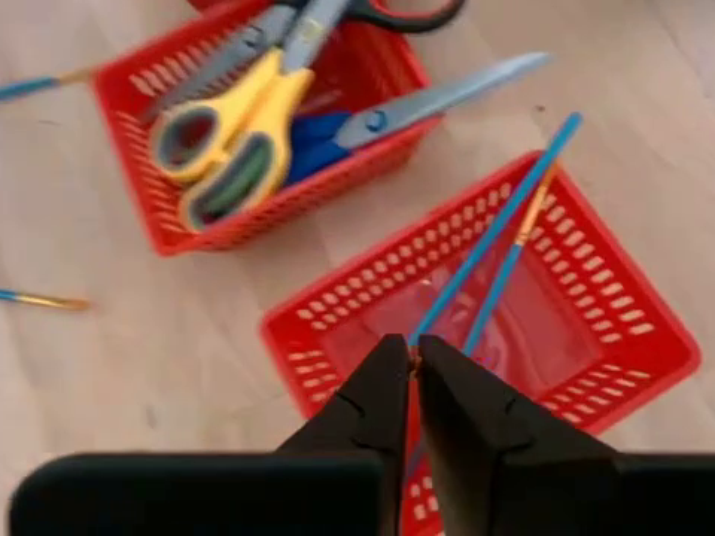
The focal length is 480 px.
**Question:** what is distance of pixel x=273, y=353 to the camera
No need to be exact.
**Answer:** ~21 cm

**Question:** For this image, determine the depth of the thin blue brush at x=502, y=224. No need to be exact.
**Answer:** ~22 cm

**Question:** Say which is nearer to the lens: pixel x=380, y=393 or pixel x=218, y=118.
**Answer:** Pixel x=380, y=393

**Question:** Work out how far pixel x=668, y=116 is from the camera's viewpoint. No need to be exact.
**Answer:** ~27 cm

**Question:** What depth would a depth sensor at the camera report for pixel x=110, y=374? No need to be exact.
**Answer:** ~27 cm

